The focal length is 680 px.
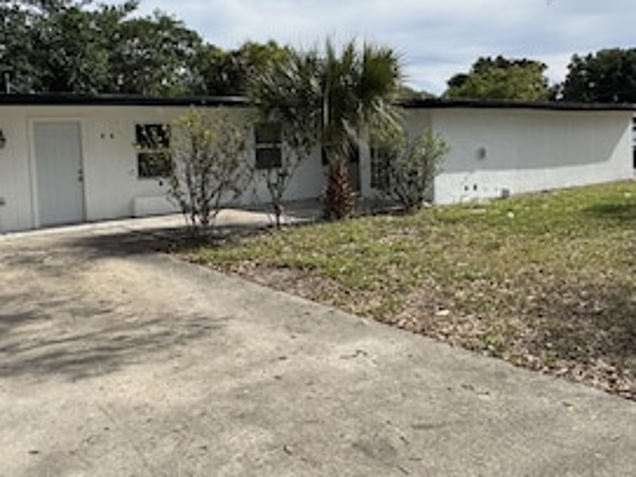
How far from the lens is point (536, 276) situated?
704cm

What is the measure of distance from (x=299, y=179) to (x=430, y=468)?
13.1m

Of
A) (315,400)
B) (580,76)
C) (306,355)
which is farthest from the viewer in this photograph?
(580,76)

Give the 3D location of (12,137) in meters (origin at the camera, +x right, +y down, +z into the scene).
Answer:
(-5.23, -1.77, 11.54)

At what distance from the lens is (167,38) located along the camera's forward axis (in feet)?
89.4

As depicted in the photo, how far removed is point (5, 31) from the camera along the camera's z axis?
24057 millimetres

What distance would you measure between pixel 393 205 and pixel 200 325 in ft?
29.4

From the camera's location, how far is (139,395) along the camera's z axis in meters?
4.13

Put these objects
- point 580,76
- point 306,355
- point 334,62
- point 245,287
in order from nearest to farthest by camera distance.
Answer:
point 306,355 → point 245,287 → point 334,62 → point 580,76

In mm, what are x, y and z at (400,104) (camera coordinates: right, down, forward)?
(1405, -2343, 11531)

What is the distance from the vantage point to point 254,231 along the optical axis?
35.4 feet

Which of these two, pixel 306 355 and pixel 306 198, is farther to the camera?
pixel 306 198

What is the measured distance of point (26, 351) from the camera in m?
5.11

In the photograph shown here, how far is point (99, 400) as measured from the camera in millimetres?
4081

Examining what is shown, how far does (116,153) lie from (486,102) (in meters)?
8.05

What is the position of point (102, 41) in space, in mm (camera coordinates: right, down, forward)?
(-8230, -7583, 25291)

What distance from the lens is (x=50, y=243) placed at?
10.3m

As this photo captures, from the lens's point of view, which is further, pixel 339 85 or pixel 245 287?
pixel 339 85

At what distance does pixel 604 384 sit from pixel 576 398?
0.32 meters

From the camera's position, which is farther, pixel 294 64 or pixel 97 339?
pixel 294 64

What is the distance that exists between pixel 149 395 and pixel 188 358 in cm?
71

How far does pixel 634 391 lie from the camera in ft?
13.1

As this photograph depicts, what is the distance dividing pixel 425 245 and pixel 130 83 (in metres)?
20.7
